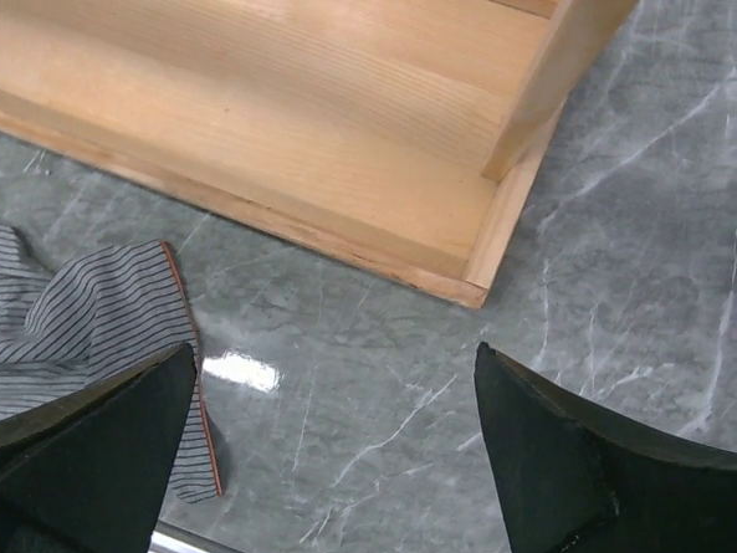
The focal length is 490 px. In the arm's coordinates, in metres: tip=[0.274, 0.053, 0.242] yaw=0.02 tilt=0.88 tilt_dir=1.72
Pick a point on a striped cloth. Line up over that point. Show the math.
Striped cloth: at (31, 334)
Going straight down, the gripper lands at: (390, 317)
Gap right in the picture ≈ -0.310 m
Gap up in the picture ≈ -0.019 m
Picture right, in the arm's axes = (cos(yaw), sin(yaw)) = (cos(0.02), sin(0.02)) = (1.000, 0.020)
Picture up, in the arm's axes = (-sin(yaw), cos(yaw)) = (-0.020, 1.000)
Move = gap right × picture right + gap up × picture up = -0.310 × (1.000, 0.020) + (-0.019) × (-0.020, 1.000) = (-0.310, -0.025) m
New position = tip + move = (0.274, 0.053) + (-0.310, -0.025) = (-0.036, 0.028) m
Length of the move = √((-0.310)² + (-0.025)²) = 0.311 m
Lined up before moving (within 0.02 m)? 0.311 ≥ 0.02, so no
